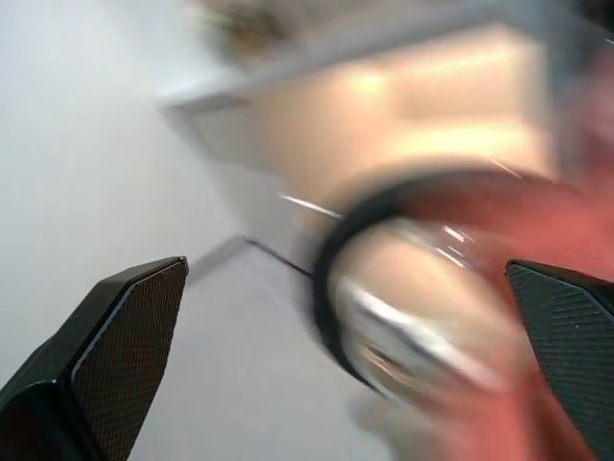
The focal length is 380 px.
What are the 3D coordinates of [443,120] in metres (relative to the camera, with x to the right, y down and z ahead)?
(0.180, -0.146, 0.481)

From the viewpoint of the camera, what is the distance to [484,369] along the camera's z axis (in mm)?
462

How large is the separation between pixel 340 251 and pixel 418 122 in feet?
0.695

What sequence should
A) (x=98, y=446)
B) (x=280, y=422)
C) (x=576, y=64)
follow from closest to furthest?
(x=98, y=446)
(x=576, y=64)
(x=280, y=422)

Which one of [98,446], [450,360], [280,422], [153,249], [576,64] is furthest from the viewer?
[153,249]

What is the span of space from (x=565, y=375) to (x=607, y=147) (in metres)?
0.393

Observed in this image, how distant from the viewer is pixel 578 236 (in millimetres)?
381

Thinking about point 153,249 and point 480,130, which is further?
point 153,249

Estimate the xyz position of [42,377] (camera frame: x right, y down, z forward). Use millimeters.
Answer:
(-41, 23, 59)

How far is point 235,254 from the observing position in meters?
1.743

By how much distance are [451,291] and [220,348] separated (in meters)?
0.970

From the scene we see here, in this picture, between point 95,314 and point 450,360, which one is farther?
point 450,360

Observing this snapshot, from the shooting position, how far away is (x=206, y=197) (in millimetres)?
1660

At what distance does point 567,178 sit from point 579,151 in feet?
0.118

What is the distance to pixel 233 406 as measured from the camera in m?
1.019

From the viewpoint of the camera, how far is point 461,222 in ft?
1.313

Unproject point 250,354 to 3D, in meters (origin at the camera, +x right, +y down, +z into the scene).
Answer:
(-0.163, 0.371, 1.159)

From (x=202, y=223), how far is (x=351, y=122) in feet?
3.980

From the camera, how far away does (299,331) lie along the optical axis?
1164 millimetres

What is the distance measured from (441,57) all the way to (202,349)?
45.08 inches

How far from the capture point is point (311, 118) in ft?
2.246

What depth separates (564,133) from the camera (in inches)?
15.36

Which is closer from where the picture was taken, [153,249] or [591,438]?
[591,438]
